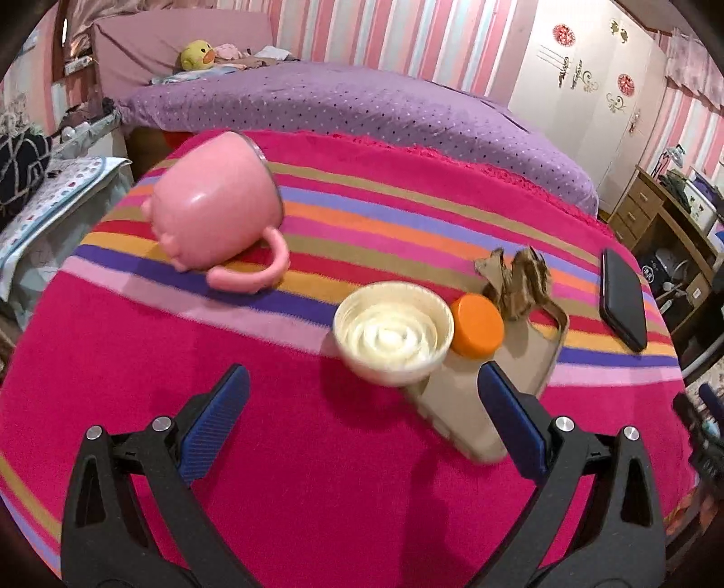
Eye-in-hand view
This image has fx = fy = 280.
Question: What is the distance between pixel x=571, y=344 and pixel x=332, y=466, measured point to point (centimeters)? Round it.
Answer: approx. 20 centimeters

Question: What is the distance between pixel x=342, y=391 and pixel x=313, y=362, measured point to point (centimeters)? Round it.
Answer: approx. 2 centimeters

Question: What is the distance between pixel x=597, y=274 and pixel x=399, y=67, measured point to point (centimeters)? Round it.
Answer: approx. 271 centimeters

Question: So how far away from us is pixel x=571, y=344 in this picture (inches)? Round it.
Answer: approx. 7 inches

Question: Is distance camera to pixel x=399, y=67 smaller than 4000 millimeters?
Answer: yes

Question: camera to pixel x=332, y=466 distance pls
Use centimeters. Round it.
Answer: approx. 11 centimeters

